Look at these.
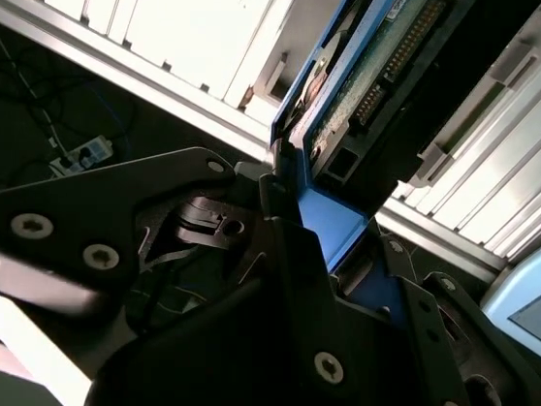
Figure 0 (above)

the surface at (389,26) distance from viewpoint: 12.5 cm
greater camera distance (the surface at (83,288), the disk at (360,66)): The disk at (360,66)
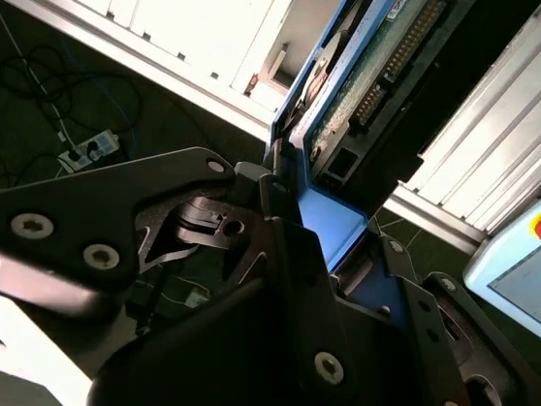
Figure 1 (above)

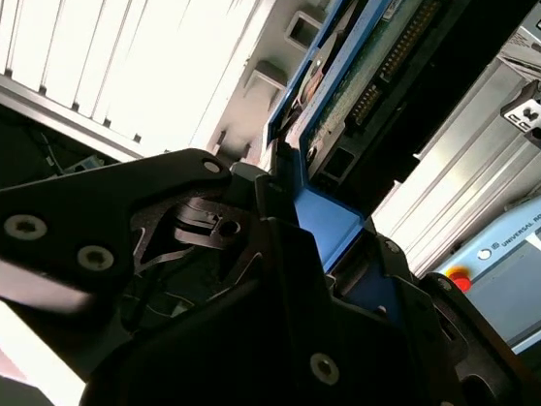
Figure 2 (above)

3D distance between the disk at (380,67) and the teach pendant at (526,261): 52.0 cm
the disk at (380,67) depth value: 11.7 cm
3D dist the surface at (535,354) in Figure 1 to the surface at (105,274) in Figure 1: 229.2 cm
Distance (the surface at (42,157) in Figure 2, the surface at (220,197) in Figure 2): 154.5 cm
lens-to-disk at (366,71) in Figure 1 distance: 12.5 cm
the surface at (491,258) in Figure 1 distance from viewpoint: 48.1 cm
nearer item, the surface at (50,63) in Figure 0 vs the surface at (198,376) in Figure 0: The surface at (198,376) in Figure 0
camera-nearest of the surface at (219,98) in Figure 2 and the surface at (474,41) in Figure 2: The surface at (474,41) in Figure 2
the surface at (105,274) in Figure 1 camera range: 6.7 cm
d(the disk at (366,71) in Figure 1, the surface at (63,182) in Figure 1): 9.5 cm
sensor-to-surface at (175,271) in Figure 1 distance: 160.1 cm
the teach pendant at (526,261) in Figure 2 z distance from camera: 51.0 cm
